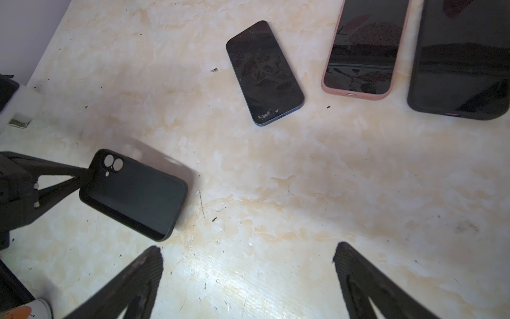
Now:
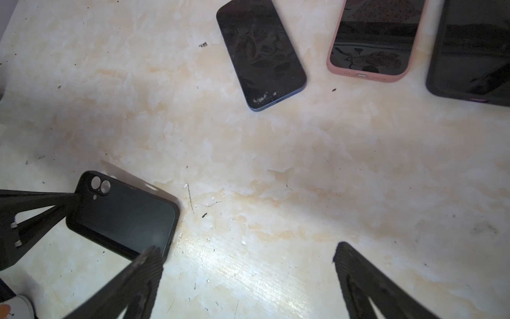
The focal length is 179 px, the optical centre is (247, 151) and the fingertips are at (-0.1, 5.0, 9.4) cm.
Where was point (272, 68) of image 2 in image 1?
[275, 87]
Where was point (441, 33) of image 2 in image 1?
[417, 59]
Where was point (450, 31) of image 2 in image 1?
[426, 52]
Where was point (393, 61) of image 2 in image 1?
[388, 79]
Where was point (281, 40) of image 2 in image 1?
[282, 62]
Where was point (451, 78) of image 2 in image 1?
[429, 96]
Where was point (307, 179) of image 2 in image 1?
[307, 185]
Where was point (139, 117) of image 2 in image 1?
[157, 132]
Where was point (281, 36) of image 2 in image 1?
[282, 59]
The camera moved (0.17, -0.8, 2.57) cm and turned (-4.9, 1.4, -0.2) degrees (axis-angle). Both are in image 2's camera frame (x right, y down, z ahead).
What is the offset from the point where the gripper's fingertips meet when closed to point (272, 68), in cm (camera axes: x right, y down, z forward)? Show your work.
Same point in image 1: (275, 87)
Lens distortion: small
Corrected for the turn = (275, 87) rotated by (4.9, -1.4, 0.2) degrees = (272, 70)
Parallax in y = 70 − 68 = 2 px, too small to triangulate
Estimated depth ≈ 20.5 cm
Right of the camera ≈ 3.0 cm
Down from the camera ≈ -8.9 cm
From the fingertips = (right, down, depth) − fingertips = (3.0, -8.9, 20.5) − (-0.1, 5.0, 9.4) = (3.1, -13.9, 11.1) cm
Would closing now pinch that exact spot? no
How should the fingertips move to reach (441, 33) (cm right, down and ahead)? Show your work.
Same point in image 1: (417, 59)
Lens distortion: small
Corrected for the turn = (417, 59) rotated by (4.9, -1.4, 0.2) degrees = (417, 42)
Parallax in x = 417 − 441 = -24 px
Pixels from centre = 417 − 247 = 170 px
Depth = (focal length × move right − pixels from centre × move ahead) ÷ parallax = (179 × 0.17 − 170 × 2.57) ÷ (-24) = (30.43 − 436.9) ÷ (-24) = -406.47 ÷ (-24) = 16.9 cm
Right of the camera ≈ 18.5 cm
Down from the camera ≈ -10.4 cm
From the fingertips = (right, down, depth) − fingertips = (18.5, -10.4, 16.9) − (-0.1, 5.0, 9.4) = (18.6, -15.4, 7.5) cm
Would closing now pinch that exact spot? no
